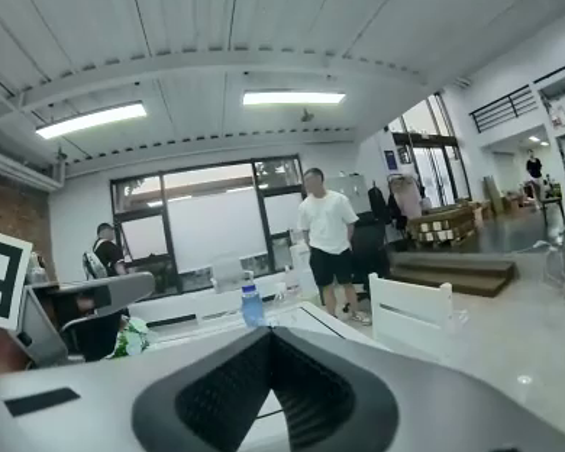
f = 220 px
Query: What's the distance from my viewpoint to the small bottle at pixel (248, 304)?
Result: 0.58 m, roughly.
